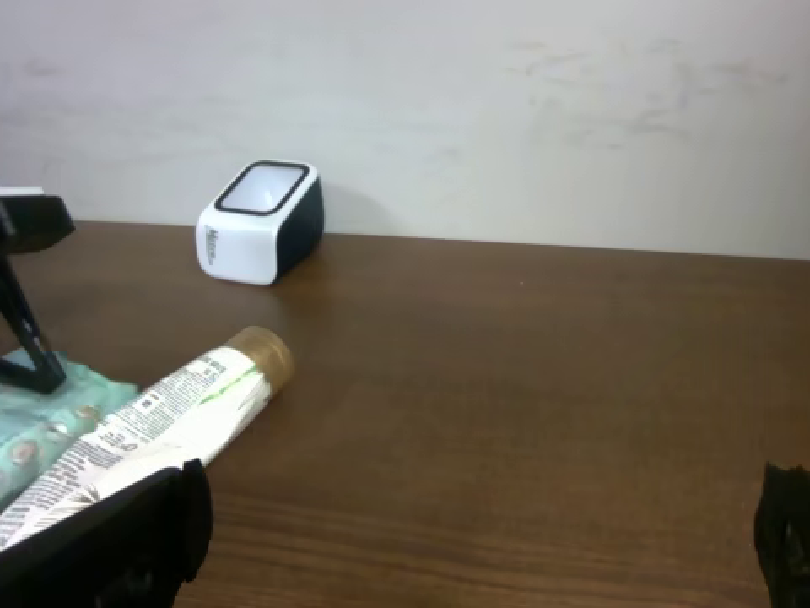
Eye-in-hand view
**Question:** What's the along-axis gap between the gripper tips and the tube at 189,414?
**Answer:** 18.4 cm

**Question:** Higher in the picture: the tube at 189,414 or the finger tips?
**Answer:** the tube at 189,414

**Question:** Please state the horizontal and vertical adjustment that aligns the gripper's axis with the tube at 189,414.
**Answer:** left by 16.0 cm / down by 11.7 cm

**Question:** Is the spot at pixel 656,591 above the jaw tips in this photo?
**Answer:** no

